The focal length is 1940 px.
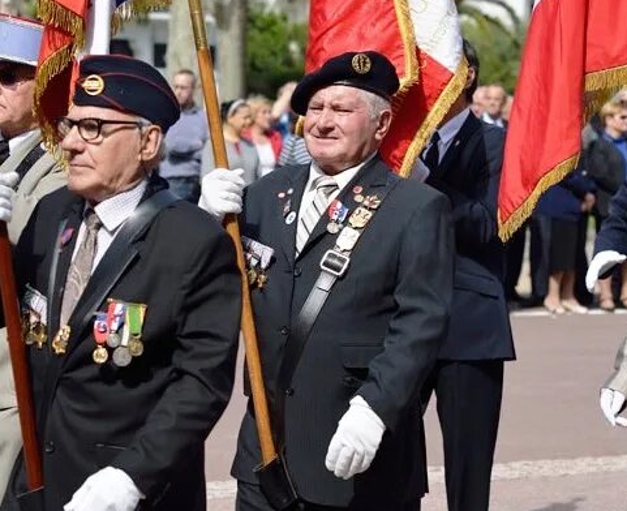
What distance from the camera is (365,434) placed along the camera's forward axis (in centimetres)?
482

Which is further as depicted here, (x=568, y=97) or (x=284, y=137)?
(x=284, y=137)

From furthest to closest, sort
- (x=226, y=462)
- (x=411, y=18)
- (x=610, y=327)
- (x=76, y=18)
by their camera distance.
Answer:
(x=610, y=327) → (x=226, y=462) → (x=411, y=18) → (x=76, y=18)

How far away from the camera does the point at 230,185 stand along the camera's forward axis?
5.11 meters

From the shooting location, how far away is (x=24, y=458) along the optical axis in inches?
185

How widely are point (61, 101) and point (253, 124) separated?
36.5 ft

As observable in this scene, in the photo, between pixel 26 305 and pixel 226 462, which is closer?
pixel 26 305

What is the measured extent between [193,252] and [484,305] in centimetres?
286

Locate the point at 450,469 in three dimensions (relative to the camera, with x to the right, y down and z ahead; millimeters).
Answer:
(511, 801, 7246)

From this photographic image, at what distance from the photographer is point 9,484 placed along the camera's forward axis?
15.7 feet

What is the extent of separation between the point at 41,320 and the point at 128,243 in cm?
32

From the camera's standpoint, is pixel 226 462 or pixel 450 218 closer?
pixel 450 218

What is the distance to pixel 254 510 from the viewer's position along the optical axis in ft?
17.1

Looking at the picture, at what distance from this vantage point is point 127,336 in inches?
176

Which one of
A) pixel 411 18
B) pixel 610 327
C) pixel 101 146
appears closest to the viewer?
pixel 101 146

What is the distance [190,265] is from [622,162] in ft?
43.2

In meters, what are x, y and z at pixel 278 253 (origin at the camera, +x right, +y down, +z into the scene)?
(-0.10, -0.01, 5.32)

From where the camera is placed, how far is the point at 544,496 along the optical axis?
888cm

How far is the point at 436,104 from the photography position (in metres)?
6.44

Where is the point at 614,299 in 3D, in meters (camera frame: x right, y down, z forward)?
(2.78, 0.40, 17.87)

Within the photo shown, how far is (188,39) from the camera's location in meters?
24.8

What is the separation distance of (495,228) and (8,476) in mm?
2332

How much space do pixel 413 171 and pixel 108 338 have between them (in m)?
2.16
